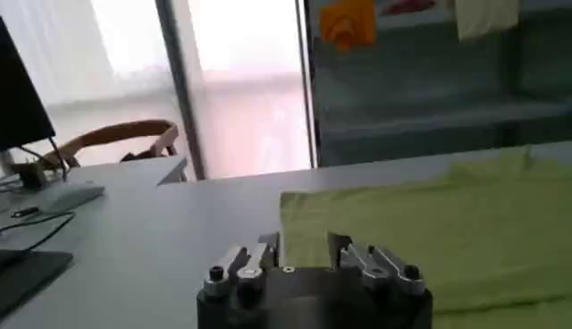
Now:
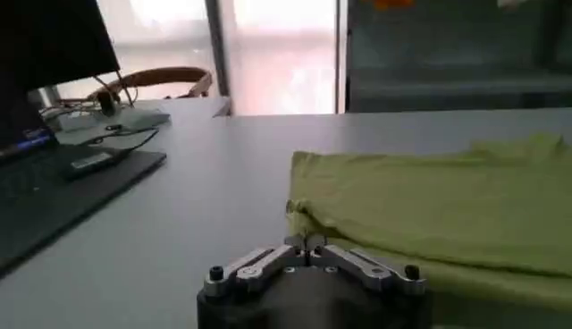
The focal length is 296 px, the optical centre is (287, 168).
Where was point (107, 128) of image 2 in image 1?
[15, 215]
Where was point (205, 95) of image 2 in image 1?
[170, 149]
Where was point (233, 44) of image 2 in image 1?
[199, 92]
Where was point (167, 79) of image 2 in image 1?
[130, 133]
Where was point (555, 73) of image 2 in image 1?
[524, 101]
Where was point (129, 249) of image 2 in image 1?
out of view
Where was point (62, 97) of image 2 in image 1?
[15, 159]
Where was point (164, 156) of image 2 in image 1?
[70, 256]
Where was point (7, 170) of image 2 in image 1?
out of view
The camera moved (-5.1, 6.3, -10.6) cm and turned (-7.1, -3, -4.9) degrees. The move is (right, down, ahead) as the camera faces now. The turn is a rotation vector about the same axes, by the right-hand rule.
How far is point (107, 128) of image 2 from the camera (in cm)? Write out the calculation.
Same point in image 1: (15, 215)
Lens distortion: small
With the camera's turn undone = (15, 215) rotated by (7.1, 3, 4.9) degrees = (43, 155)
Parallax in x = 43 - 107 = -64 px
Pixels from centre = 43 - 287 = -244 px
Depth = (focal length × move right - pixels from centre × move ahead) / parallax = (296 × (-5.1) - (-244) × (-10.6)) / (-64) = (-1509.6 - 2586.4) / (-64) = -4096 / (-64) = 64.0 cm
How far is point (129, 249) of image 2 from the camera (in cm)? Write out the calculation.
Same point in image 1: out of view, so can't triangulate
Depth ≈ 30.7 cm
